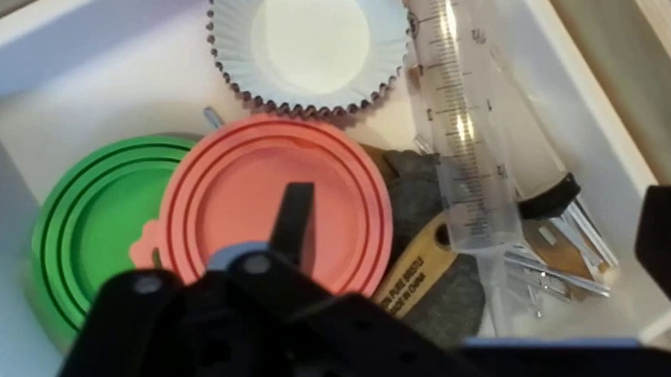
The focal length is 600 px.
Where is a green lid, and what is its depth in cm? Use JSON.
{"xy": [106, 195], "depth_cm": 24.5}
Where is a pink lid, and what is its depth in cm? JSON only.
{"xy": [270, 150], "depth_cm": 24.5}
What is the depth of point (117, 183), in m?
0.245
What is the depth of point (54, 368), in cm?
22.6
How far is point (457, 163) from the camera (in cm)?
22.8
